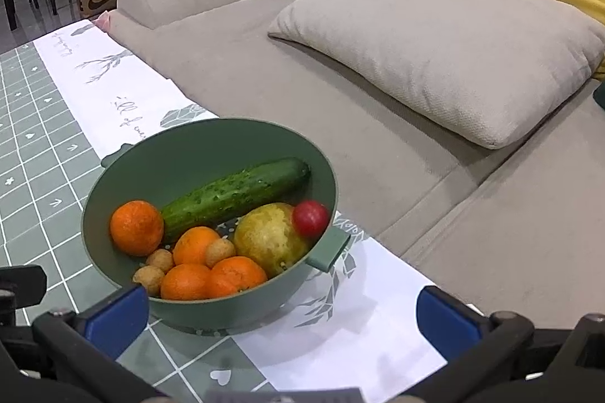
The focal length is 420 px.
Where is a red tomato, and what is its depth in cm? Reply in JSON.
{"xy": [310, 217], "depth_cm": 29.1}
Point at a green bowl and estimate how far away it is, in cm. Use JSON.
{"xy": [180, 159], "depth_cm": 38.0}
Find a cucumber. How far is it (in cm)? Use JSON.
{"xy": [226, 199], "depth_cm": 34.2}
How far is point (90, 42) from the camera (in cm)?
79.4
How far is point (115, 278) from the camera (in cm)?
27.7
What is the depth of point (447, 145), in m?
0.46
